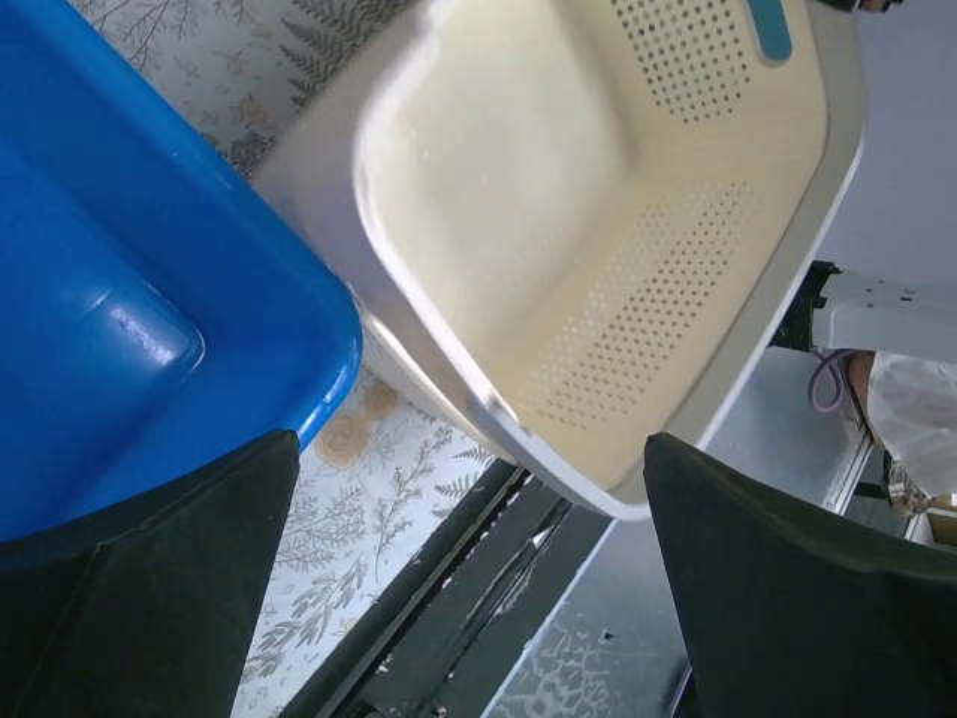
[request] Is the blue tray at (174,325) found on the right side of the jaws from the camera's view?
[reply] nope
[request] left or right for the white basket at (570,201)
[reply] right
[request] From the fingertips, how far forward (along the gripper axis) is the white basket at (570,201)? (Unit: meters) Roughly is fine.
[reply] 0.36
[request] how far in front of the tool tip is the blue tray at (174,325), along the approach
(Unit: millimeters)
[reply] 161
